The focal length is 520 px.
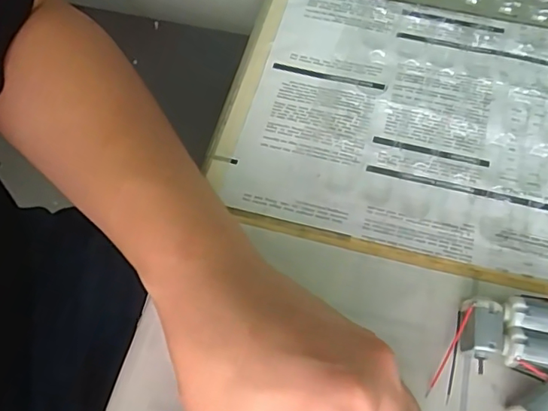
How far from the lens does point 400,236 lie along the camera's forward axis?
11.07 inches

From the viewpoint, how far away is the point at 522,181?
29.1cm

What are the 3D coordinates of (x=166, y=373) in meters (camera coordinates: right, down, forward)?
(-0.051, 0.080, 0.252)

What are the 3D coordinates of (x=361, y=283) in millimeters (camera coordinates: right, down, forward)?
(46, 41, 270)

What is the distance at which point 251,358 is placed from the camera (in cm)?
18.6

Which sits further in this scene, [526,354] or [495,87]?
[495,87]

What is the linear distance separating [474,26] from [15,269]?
0.34m

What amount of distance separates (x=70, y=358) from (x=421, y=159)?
271 millimetres

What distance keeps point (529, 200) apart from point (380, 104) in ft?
0.34

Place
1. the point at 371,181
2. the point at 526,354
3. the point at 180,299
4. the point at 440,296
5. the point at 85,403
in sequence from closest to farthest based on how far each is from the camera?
the point at 180,299
the point at 526,354
the point at 440,296
the point at 371,181
the point at 85,403

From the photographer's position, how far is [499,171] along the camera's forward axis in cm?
29.5

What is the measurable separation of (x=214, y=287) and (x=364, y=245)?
10.3cm

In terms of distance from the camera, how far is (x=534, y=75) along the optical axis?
1.064 ft

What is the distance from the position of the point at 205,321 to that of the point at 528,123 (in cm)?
23.2

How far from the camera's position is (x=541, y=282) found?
10.38 inches

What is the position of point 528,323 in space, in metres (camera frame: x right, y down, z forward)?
(0.120, 0.056, 0.241)

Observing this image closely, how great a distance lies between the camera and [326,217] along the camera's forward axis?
0.29 meters

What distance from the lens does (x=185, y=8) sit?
1.358ft

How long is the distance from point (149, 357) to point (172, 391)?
0.02m

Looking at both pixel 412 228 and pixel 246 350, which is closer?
pixel 246 350

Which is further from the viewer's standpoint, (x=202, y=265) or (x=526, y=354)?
(x=526, y=354)

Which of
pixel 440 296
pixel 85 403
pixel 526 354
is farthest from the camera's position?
pixel 85 403

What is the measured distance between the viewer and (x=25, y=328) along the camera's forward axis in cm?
36.3
